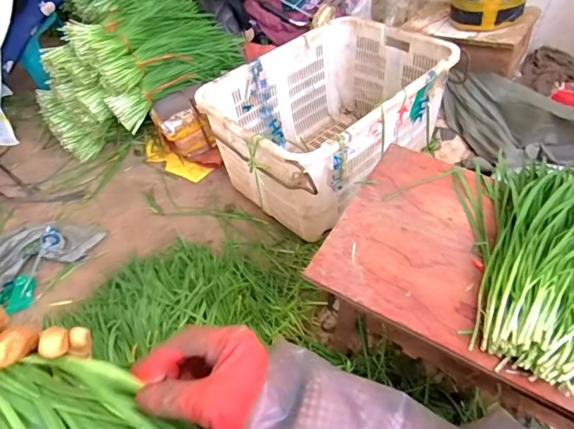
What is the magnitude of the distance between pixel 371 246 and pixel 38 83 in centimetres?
162.2

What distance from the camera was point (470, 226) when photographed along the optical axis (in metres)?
0.749

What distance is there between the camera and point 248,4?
165.4 cm

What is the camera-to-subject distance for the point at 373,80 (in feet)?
5.030

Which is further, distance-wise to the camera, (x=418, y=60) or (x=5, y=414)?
(x=418, y=60)

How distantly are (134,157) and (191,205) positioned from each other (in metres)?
0.417

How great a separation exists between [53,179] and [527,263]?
4.823 ft

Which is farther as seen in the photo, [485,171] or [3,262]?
[485,171]

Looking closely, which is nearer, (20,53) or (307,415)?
(307,415)

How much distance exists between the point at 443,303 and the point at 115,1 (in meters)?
1.691

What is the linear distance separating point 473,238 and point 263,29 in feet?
4.482

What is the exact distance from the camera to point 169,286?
103.7 centimetres

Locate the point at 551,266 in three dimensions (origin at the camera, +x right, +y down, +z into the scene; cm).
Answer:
(39.0, 7.6, 60.8)

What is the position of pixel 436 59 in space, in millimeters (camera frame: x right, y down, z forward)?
(475, -493, 1279)

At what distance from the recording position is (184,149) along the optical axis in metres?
1.471

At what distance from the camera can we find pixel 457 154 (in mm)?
1368

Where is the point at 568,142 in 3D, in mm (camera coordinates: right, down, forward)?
(913, -236, 1316)

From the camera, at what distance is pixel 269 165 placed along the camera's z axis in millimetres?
1016

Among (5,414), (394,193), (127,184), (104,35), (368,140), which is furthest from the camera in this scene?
(127,184)

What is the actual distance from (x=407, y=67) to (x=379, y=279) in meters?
0.972

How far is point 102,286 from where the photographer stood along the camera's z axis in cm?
109.1

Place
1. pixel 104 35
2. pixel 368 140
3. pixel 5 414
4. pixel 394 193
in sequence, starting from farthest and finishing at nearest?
pixel 104 35 → pixel 368 140 → pixel 394 193 → pixel 5 414

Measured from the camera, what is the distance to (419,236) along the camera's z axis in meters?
0.730
